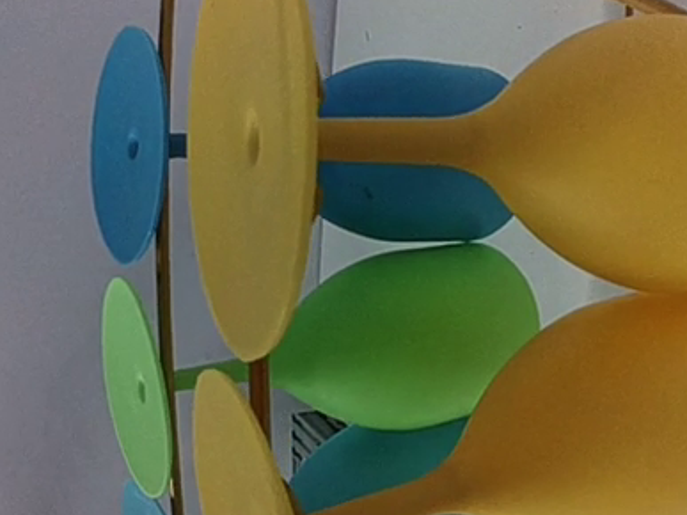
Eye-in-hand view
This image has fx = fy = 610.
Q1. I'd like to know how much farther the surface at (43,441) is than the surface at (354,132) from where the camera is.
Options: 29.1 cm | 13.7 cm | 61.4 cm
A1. 61.4 cm

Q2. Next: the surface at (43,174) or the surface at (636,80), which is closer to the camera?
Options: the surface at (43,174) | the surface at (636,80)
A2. the surface at (636,80)

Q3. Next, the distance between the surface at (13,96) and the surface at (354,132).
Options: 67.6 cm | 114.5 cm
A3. 67.6 cm

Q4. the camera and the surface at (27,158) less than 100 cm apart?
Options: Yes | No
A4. Yes

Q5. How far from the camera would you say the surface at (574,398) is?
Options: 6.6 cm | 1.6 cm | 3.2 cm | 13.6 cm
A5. 13.6 cm

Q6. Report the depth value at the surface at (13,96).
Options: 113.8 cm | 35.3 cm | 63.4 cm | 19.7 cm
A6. 63.4 cm

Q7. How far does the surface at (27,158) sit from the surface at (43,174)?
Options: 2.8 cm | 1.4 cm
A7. 2.8 cm

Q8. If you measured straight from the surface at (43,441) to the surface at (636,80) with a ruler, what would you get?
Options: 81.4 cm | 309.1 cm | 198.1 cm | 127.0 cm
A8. 81.4 cm

